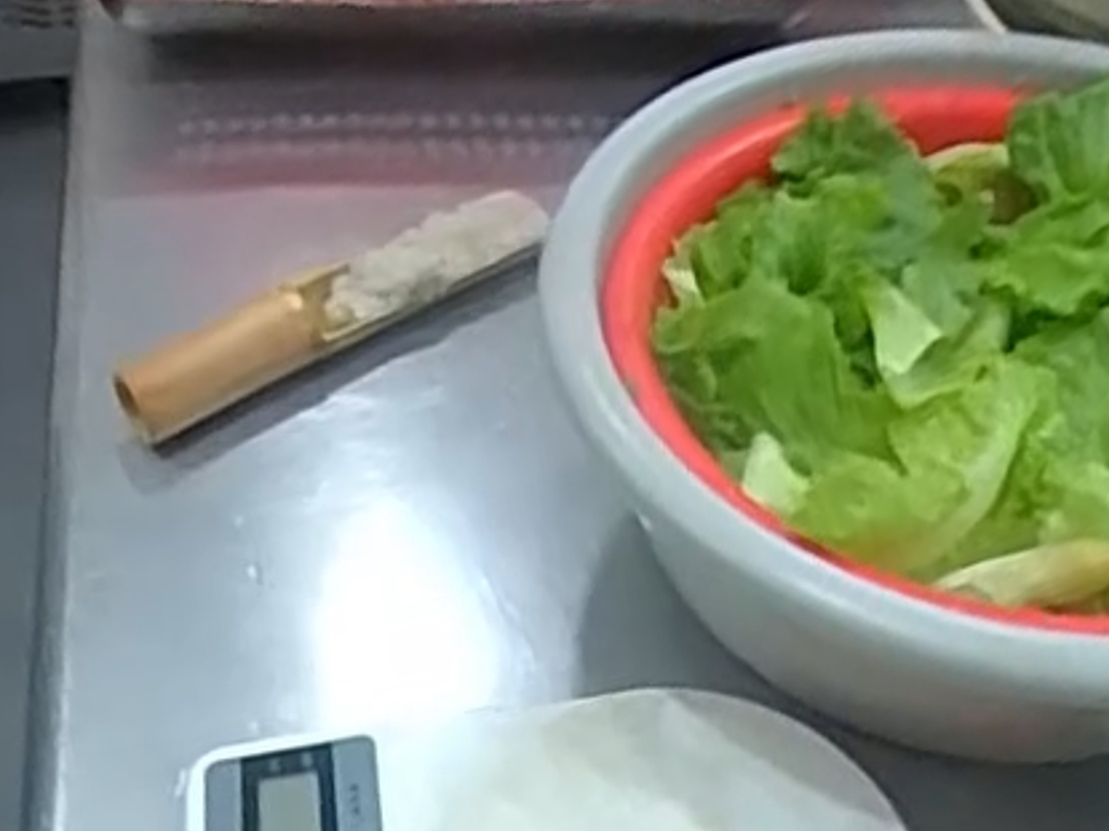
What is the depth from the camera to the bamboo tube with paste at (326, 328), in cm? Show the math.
Opposite edges: (124, 413), (536, 203)
Real size across the line of sight ≈ 19.0 cm
Size in pixels = sqrt((536 - 124)^2 + (413 - 203)^2) = 462 px
Focal length ≈ 1570 px
Distance = focal length * real size / size in pixels = 1570 * 19.0 / 462 = 64.6 cm
